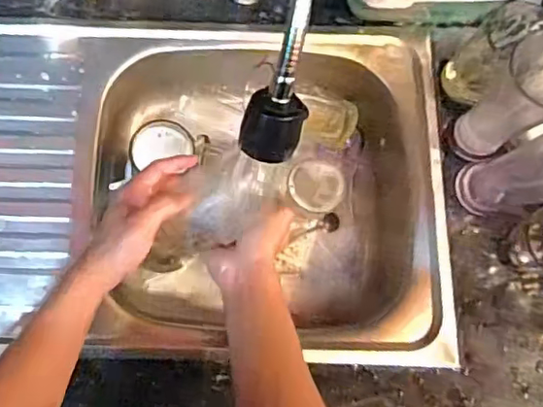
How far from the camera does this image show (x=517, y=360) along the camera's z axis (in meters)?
0.686

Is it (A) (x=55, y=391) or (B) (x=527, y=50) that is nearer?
(A) (x=55, y=391)

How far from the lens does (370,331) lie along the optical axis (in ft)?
2.211

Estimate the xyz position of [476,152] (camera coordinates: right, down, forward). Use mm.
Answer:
(223, -60, 702)

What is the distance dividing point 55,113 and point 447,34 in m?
0.497

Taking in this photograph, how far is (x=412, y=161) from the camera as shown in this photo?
0.712m

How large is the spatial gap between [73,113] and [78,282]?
252mm

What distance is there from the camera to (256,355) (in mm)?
511

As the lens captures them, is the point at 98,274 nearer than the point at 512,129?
Yes

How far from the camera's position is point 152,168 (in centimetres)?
54.0

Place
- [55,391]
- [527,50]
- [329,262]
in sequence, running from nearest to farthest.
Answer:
[55,391] < [527,50] < [329,262]

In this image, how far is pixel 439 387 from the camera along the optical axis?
660mm

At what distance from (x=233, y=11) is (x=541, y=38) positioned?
0.338m

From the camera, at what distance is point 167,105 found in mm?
767

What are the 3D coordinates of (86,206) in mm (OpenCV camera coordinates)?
(-215, 3, 630)

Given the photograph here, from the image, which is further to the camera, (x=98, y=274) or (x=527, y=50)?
(x=527, y=50)

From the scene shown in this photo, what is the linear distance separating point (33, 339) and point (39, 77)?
0.335m

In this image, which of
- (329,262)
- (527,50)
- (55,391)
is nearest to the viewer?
(55,391)

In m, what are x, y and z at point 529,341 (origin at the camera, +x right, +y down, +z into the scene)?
(0.271, 0.150, 0.689)

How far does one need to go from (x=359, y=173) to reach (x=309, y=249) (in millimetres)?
122

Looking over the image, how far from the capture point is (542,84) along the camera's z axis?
66.8 centimetres

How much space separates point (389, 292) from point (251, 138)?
332 millimetres

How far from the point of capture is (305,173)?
743 millimetres
